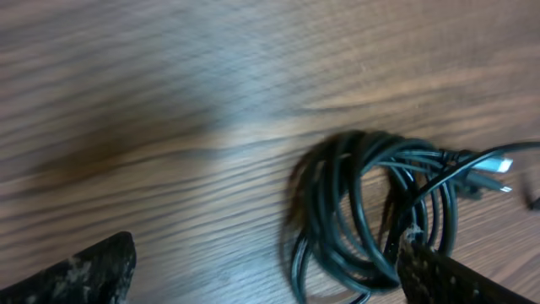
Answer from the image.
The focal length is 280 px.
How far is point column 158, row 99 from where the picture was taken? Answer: 13.4 cm from the camera.
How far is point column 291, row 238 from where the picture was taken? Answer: 16.4 cm from the camera.
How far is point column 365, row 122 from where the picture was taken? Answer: 16.8 cm from the camera.
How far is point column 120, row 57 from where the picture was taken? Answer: 12.8 cm from the camera.
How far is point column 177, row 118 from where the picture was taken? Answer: 13.8 cm from the camera.
